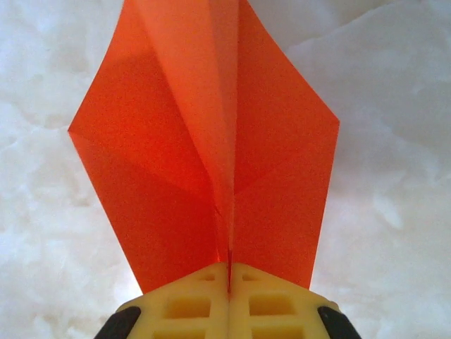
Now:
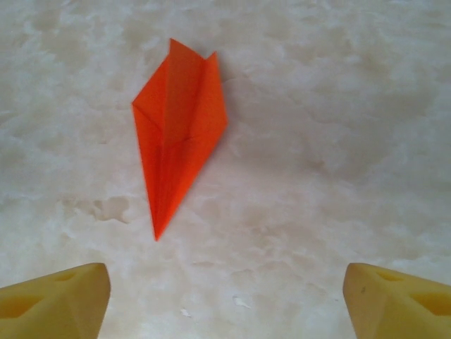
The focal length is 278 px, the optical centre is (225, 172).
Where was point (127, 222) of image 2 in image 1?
out of view
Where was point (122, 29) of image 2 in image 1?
out of view
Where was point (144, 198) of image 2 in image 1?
hidden
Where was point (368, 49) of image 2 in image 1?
out of view
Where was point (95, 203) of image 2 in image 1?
[102, 320]
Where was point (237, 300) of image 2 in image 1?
out of view
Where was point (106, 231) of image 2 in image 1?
out of view
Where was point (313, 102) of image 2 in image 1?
out of view
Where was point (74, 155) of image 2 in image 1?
[34, 232]
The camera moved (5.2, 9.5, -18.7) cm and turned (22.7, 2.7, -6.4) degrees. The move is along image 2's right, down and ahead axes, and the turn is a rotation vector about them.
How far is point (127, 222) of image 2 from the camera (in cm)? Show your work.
Match in image 1: out of view, so can't triangulate
Depth ≈ 28.7 cm
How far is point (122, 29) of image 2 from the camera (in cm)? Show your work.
Match in image 1: out of view, so can't triangulate
Depth ≈ 34.9 cm
